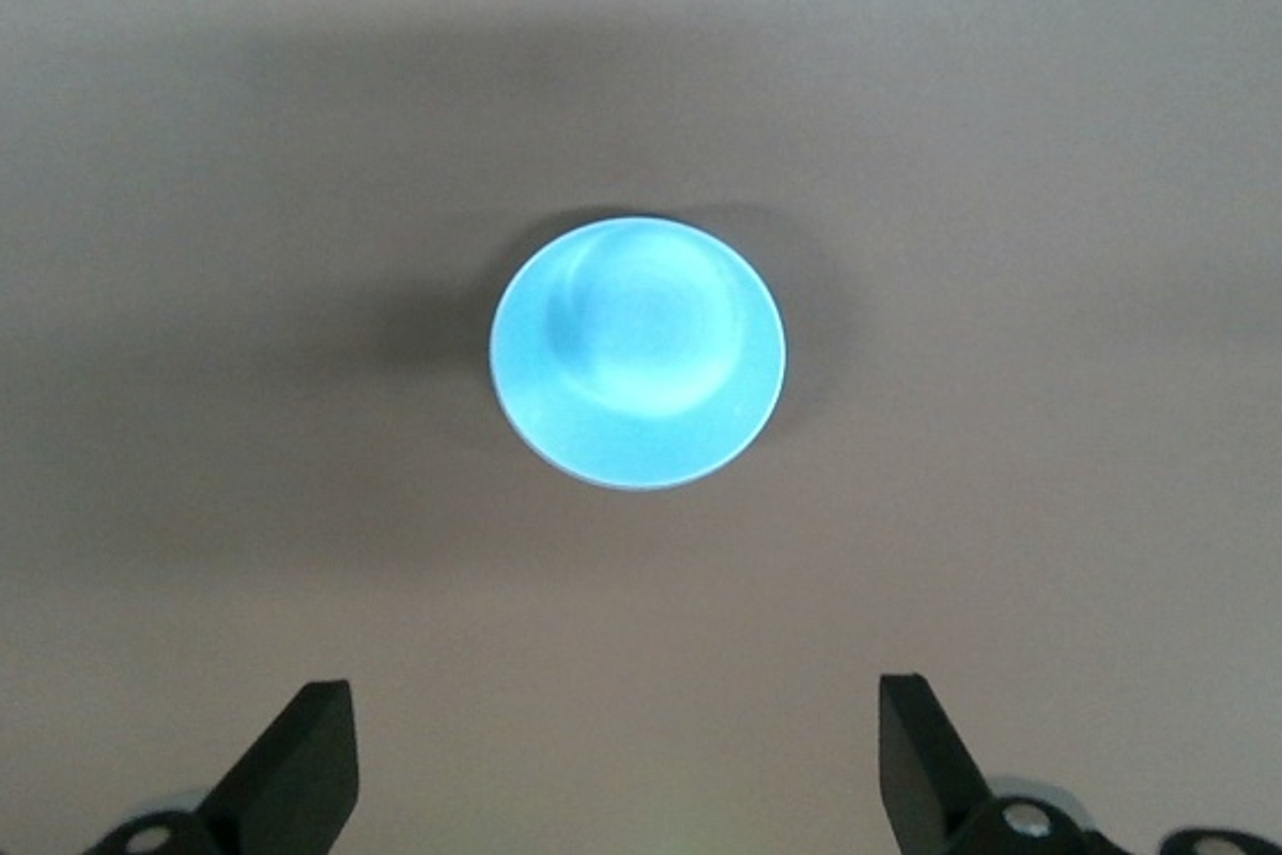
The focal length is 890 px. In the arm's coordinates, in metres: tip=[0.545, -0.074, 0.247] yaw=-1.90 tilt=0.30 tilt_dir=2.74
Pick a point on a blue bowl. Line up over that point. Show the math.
Blue bowl: pixel (637, 332)
Spot straight below the gripper: (657, 281)
Gap right in the picture ≈ -0.009 m
Gap up in the picture ≈ -0.024 m
Picture right, in the arm's axes = (cos(yaw), sin(yaw)) = (cos(-1.90), sin(-1.90)) = (-0.323, -0.946)
Picture up, in the arm's axes = (-sin(yaw), cos(yaw)) = (0.946, -0.323)
Move = gap right × picture right + gap up × picture up = -0.009 × (-0.323, -0.946) + (-0.024) × (0.946, -0.323) = (-0.020, 0.016) m
Target = tip + move = (0.545, -0.074) + (-0.020, 0.016) = (0.525, -0.058) m
Length of the move = √((-0.020)² + 0.016²) = 0.026 m
Lined up before the move (within 0.02 m)? 0.026 ≥ 0.02, so no
